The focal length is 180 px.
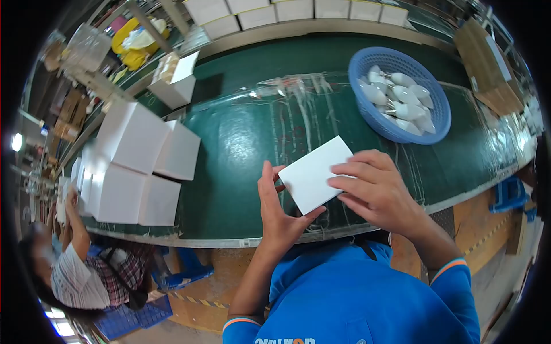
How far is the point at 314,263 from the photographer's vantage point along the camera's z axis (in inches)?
13.75

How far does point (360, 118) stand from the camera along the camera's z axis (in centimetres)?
39.4

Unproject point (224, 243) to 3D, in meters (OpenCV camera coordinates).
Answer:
(-0.128, 0.155, 0.370)

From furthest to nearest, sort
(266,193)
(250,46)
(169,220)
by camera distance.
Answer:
(250,46) > (169,220) > (266,193)

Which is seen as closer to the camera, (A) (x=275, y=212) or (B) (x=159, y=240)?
(A) (x=275, y=212)

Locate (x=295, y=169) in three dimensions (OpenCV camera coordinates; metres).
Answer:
(0.024, -0.009, 0.269)

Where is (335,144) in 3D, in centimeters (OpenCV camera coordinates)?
(8.9, -4.9, 26.9)

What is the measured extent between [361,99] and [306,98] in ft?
0.54

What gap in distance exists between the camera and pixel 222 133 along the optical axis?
43.5 centimetres

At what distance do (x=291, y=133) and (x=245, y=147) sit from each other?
11.5 cm

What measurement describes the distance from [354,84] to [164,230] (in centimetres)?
60.2

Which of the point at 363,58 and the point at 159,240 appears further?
the point at 159,240

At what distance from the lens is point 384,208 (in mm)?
180

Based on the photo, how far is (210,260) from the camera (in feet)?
3.78

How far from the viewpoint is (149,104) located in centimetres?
55.0

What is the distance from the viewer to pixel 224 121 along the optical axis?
447 mm

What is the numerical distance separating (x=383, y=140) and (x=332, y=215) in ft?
0.74

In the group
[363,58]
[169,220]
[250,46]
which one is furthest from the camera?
[250,46]

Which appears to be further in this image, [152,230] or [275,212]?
[152,230]

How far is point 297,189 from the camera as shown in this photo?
0.26 m

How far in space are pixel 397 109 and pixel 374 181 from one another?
24.5 cm

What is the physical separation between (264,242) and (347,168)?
0.17 m

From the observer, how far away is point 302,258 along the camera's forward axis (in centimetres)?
38.9
